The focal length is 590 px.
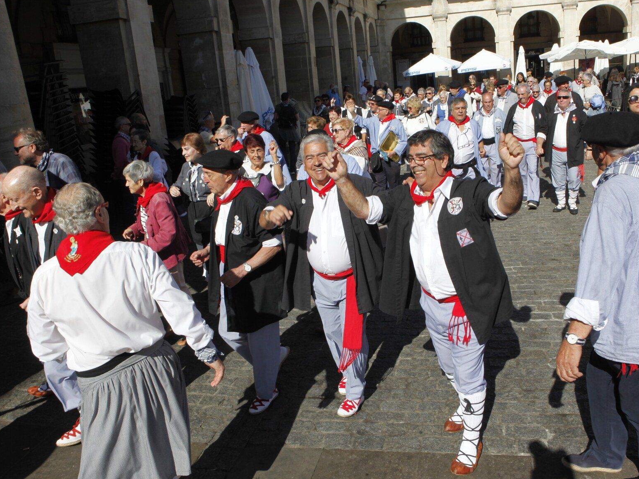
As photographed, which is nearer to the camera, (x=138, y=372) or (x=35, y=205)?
(x=138, y=372)

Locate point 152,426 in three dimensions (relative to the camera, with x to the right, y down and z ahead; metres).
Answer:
(-0.78, 0.88, 2.83)

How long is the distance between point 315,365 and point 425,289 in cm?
179

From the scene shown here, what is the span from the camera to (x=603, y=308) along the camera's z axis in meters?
2.56

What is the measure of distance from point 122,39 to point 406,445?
338 inches

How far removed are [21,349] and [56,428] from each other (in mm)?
1637

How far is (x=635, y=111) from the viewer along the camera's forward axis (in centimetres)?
621

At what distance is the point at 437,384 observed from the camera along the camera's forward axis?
14.1ft

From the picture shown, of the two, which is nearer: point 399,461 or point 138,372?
point 138,372

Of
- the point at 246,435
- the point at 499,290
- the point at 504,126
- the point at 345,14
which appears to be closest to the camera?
the point at 499,290

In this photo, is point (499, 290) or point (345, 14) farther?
point (345, 14)

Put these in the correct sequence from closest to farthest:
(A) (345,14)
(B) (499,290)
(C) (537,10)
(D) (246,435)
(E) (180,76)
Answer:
1. (B) (499,290)
2. (D) (246,435)
3. (E) (180,76)
4. (A) (345,14)
5. (C) (537,10)

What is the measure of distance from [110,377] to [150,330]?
0.87ft

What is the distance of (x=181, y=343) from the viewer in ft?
17.9

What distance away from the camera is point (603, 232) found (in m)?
2.52

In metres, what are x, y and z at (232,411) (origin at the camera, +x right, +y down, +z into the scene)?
(-0.62, 1.23, 4.27)

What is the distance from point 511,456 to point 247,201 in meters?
2.23

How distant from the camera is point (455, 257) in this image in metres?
3.10

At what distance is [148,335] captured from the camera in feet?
9.14

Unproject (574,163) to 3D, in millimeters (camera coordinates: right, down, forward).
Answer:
(3803, -1139, 8542)

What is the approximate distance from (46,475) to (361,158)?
12.1 ft

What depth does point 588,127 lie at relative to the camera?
269cm

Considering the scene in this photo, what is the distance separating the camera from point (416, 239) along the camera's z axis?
10.8 ft
